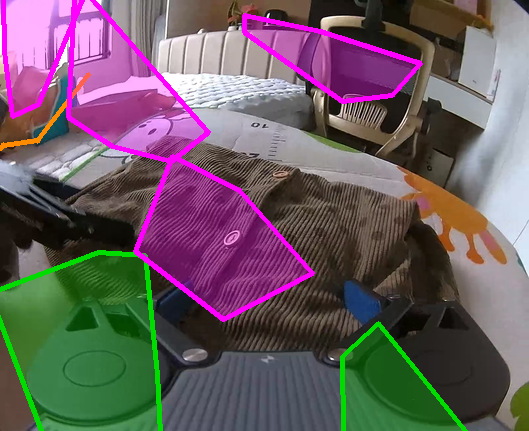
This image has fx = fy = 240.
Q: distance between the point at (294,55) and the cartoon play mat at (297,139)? Approximately 45.4 in.
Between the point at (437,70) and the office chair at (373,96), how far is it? I get 35.5 in.
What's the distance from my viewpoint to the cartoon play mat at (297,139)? About 15.4 in.
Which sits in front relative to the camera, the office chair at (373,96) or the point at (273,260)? The point at (273,260) is nearer.
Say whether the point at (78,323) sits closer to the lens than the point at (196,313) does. Yep.
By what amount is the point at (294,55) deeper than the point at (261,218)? Roughly 38.3 in farther from the camera.
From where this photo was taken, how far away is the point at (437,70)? Depth: 44.2 in.
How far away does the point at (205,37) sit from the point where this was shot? 52.6 in, roughly.
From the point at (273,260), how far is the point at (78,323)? My estimate is 4.9 in.
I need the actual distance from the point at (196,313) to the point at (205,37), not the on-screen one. Just about 75.0 in.
